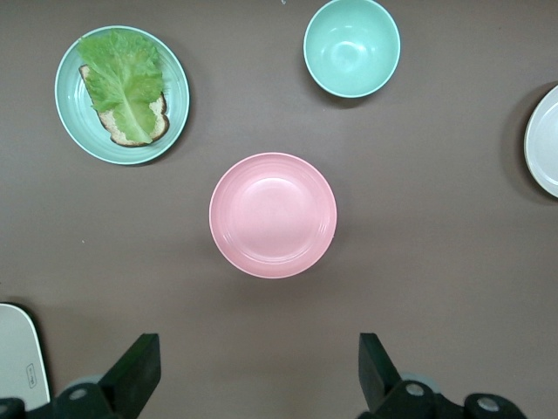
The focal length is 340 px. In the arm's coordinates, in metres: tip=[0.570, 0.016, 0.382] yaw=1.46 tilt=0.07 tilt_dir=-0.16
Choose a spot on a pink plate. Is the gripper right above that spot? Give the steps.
Pink plate: pixel (272, 209)
Where the gripper would land: (276, 213)
Offset right in the image ~ -0.006 m
Offset up in the image ~ 0.007 m
Image right, in the arm's axes = (cos(yaw), sin(yaw)) = (cos(1.46), sin(1.46)) = (0.111, 0.994)
Image up, in the arm's axes = (-sin(yaw), cos(yaw)) = (-0.994, 0.111)
Move = offset right * image right + offset up * image up = -0.006 * (0.111, 0.994) + 0.007 * (-0.994, 0.111) = (-0.008, -0.005) m
Goal = tip + move = (0.570, 0.016) + (-0.008, -0.005) = (0.562, 0.011) m
Distance to move = sqrt((-0.008)**2 + (-0.005)**2) = 0.009 m
Lined up (within 0.02 m)? 0.009 < 0.02, so yes
